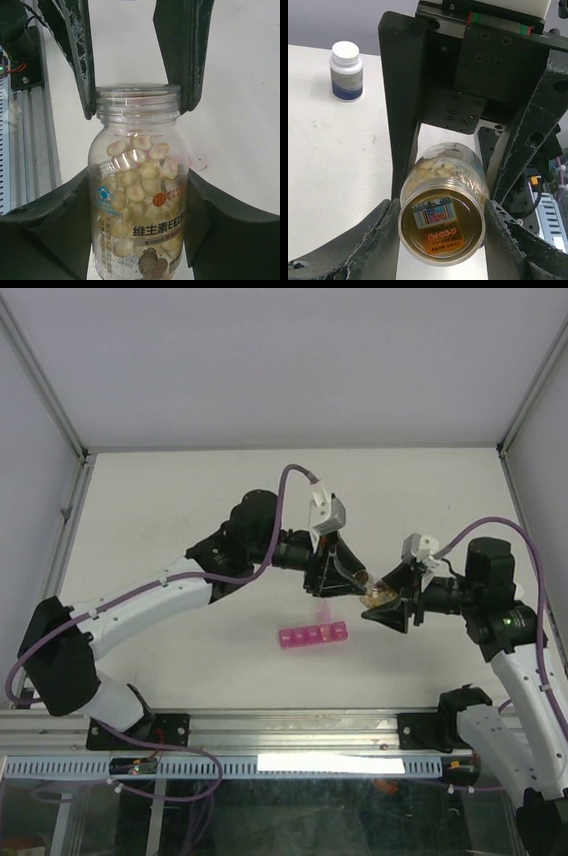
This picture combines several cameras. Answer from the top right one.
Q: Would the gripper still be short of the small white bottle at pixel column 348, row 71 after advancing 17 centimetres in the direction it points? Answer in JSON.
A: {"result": true}
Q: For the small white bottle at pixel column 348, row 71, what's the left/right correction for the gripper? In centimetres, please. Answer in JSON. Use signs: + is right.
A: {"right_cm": -14.7}
